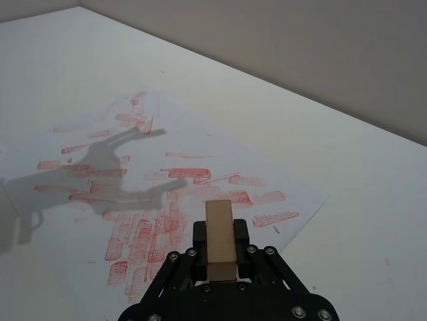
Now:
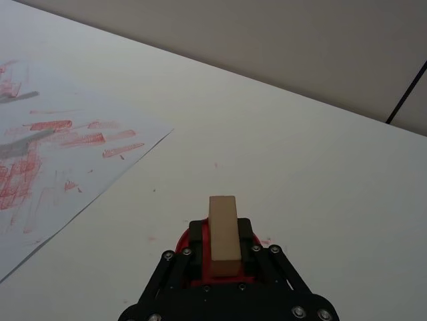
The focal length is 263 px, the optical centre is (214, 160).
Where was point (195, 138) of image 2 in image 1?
[359, 214]
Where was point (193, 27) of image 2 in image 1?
[342, 71]
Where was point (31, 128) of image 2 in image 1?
[169, 175]
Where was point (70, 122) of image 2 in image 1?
[208, 172]
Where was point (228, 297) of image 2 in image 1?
on the gripper
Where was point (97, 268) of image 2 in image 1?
out of view
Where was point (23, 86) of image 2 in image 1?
[156, 121]
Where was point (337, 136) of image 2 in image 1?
out of view
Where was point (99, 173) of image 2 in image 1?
hidden
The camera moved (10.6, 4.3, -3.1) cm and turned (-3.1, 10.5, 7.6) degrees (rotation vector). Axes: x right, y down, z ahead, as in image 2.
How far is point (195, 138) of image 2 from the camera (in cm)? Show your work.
Same point in image 1: (359, 214)
Lens distortion: small
With the camera's turn undone = (359, 214) rotated by (3.1, -10.5, -7.6) degrees = (305, 181)
Shift in x = 305 - 195 = 110 px
Pixels from centre = 305 - 214 = 91 px
Depth = (focal length * move right - pixels from centre * move ahead) / shift = (263 * 10.6 - 91 * (-3.1)) / 110 = (2787.8 - (-282.1)) / 110 = 3069.9 / 110 = 27.9 cm
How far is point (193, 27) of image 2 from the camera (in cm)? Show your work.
Same point in image 1: (342, 71)
Lens distortion: small
With the camera's turn undone = (342, 71) rotated by (3.1, -10.5, -7.6) degrees = (276, 49)
Shift in x = 276 - 193 = 83 px
Pixels from centre = 276 - 214 = 62 px
Depth = (focal length * move right - pixels from centre * move ahead) / shift = (263 * 10.6 - 62 * (-3.1)) / 83 = (2787.8 - (-192.2)) / 83 = 2980 / 83 = 35.9 cm
